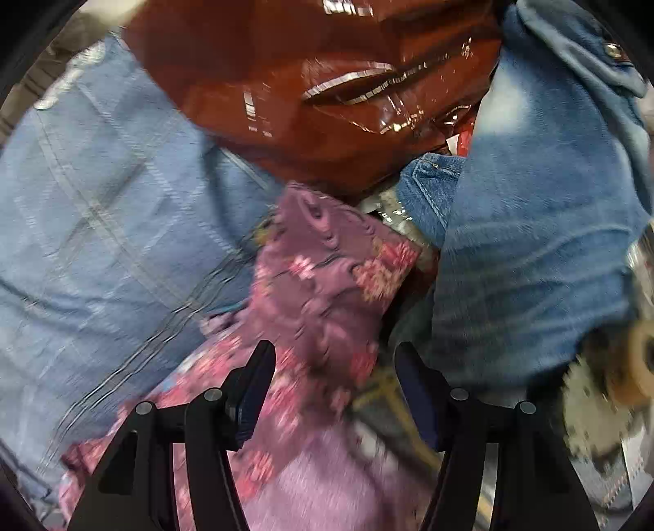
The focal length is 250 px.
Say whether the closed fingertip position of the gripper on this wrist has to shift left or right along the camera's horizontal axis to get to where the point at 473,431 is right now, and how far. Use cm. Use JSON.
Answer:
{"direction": "right", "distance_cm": 4.0}

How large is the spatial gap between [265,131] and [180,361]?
25.4cm

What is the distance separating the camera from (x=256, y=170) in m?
0.22

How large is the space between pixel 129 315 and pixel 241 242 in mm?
149

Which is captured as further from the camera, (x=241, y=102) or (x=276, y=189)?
(x=276, y=189)

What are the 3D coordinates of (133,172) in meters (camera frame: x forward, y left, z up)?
(0.171, 0.190, 0.102)

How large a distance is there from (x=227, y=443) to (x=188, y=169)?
227 millimetres

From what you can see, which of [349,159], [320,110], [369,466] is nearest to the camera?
[369,466]

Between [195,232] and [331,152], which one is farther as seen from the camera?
[195,232]

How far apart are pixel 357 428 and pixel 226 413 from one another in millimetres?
88

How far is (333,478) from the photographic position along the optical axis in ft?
0.35

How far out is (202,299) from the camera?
0.783ft

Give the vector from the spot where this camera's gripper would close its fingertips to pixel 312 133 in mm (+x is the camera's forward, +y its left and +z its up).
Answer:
(12, 12, 128)

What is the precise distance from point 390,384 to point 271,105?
7.55 inches

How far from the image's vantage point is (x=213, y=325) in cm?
23.7

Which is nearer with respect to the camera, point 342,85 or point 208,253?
point 342,85

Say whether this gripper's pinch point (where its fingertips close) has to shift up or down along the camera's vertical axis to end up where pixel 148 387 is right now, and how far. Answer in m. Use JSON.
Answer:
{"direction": "down", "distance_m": 0.097}

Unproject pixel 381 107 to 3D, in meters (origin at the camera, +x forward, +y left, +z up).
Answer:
(0.129, -0.032, 0.107)

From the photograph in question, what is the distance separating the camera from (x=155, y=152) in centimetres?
17.3

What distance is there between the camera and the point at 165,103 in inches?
6.23

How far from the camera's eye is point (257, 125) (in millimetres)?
140

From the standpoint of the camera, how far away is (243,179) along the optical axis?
219 millimetres

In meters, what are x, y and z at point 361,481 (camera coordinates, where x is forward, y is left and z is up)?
(0.101, -0.017, -0.108)

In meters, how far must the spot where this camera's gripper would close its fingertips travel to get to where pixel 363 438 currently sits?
0.06

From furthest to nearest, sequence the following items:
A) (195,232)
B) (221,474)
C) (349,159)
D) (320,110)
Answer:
1. (195,232)
2. (349,159)
3. (320,110)
4. (221,474)

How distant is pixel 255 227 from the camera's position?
0.24 m
